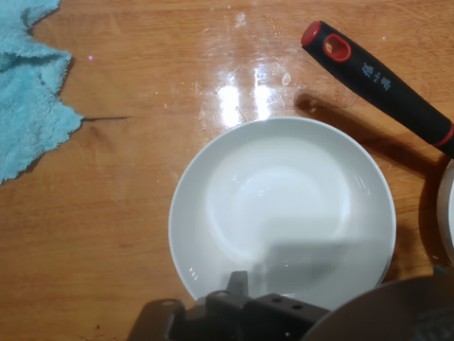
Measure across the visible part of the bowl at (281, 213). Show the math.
True span ≈ 18.1 cm
Edges: (172, 202), (395, 218)
Span in the image = √((395 − 172)² + (218 − 202)²) = 224 px
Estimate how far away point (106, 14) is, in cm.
42.4
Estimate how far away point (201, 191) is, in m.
0.39
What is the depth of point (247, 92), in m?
0.43
